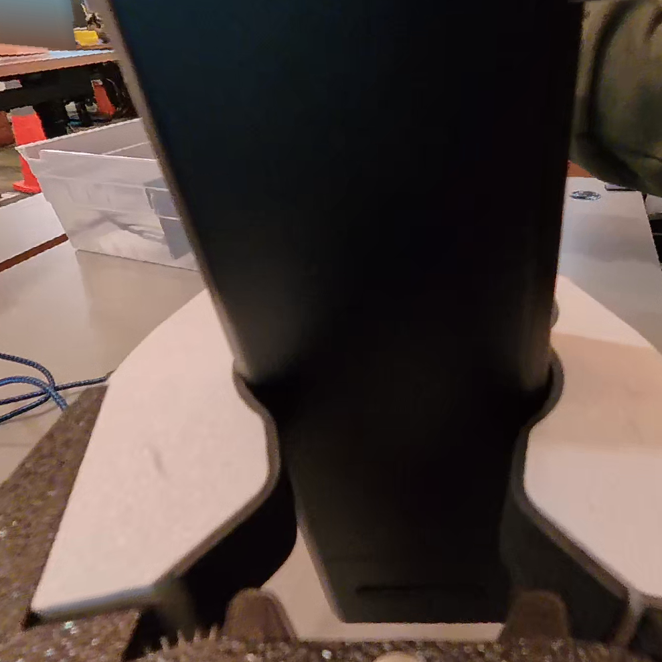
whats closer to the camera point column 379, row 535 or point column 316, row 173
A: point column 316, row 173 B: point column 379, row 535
A
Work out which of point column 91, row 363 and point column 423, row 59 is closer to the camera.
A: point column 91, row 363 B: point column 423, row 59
B
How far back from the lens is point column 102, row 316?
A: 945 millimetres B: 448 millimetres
B
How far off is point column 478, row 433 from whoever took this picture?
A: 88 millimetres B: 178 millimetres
A
